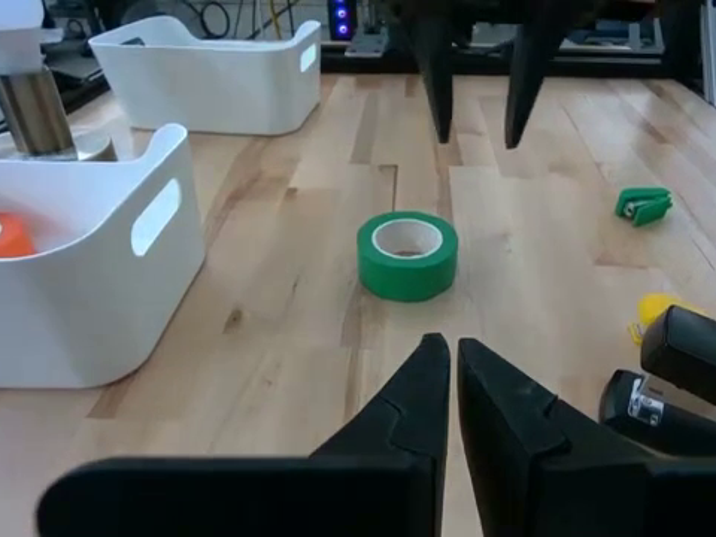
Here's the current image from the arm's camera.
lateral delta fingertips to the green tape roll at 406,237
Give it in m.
0.012 m to the left
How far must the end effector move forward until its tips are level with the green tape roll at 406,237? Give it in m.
0.203 m
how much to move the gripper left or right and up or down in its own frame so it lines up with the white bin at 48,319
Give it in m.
0.157 m to the left; 0.029 m down
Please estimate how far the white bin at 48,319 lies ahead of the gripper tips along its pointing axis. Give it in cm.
7.9 cm
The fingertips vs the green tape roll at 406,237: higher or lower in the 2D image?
lower
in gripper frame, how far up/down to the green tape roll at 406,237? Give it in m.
0.029 m down
